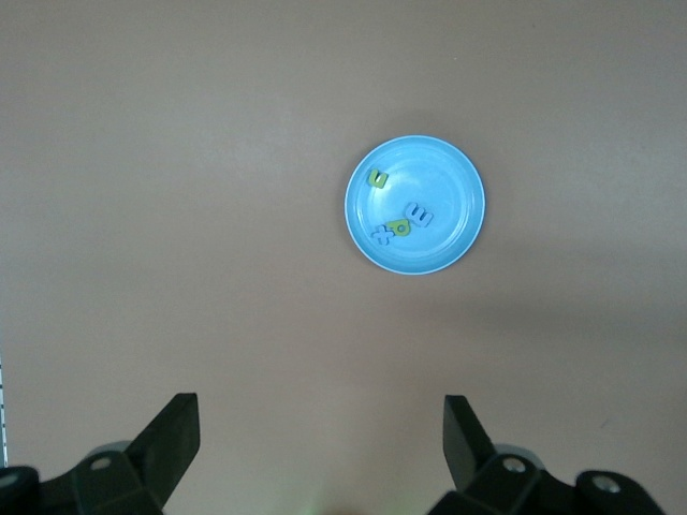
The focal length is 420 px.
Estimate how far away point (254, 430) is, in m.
0.716
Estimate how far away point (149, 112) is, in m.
0.641
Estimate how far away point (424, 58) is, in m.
0.588
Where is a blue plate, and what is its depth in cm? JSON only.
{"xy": [415, 190], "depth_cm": 61.4}
